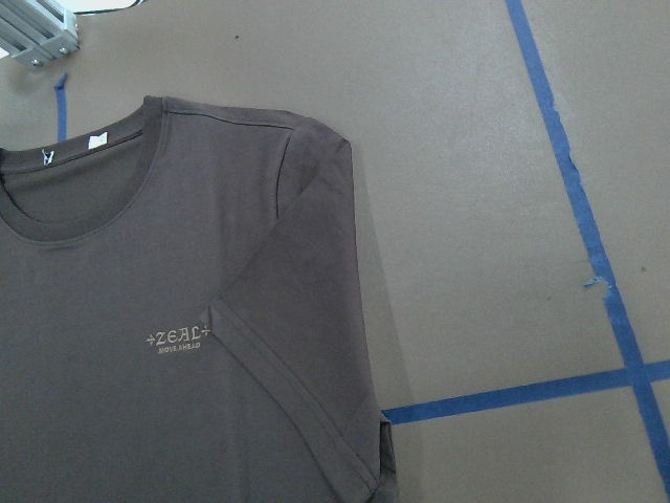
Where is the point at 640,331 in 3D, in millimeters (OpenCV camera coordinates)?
(175, 47, 278)

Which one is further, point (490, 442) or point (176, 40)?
point (176, 40)

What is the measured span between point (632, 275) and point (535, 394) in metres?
0.091

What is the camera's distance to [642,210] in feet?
0.964

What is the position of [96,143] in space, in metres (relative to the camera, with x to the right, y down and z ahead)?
(-0.213, -0.095, 0.430)

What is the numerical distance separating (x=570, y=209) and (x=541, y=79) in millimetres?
95

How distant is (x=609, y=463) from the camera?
10.52 inches

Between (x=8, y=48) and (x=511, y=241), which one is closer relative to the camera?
(x=511, y=241)

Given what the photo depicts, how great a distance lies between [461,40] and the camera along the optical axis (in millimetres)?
356

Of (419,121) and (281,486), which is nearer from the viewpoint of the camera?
(281,486)

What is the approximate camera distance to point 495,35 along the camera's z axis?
349mm

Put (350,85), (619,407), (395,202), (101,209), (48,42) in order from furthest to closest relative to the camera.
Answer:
(48,42)
(101,209)
(350,85)
(395,202)
(619,407)

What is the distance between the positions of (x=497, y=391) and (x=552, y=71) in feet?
0.711

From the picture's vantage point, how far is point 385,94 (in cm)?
36.3

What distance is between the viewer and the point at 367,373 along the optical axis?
316 millimetres

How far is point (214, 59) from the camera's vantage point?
1.372 feet

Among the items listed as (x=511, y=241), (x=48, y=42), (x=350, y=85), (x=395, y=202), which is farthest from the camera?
(x=48, y=42)

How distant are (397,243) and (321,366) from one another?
98 mm

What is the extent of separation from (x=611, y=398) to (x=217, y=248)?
279mm

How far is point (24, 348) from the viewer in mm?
400

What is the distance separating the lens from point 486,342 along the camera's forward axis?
30.1 centimetres

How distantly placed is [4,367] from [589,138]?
480mm

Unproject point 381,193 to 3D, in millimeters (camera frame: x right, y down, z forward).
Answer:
(32, -40, 345)
